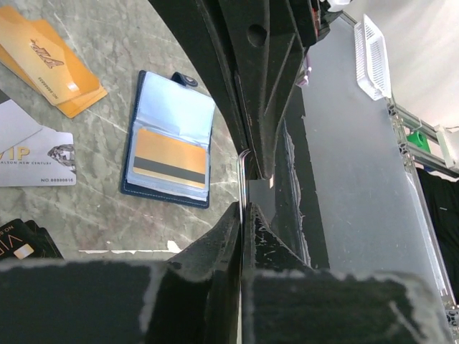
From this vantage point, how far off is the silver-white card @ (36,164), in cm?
approx. 27.5 centimetres
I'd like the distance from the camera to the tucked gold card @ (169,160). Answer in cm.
approx. 35.3 centimetres
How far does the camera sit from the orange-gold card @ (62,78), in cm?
approx. 31.3 centimetres
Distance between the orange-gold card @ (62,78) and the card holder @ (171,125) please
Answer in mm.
approx. 120 millimetres
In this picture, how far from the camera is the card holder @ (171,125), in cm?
approx. 37.5 centimetres
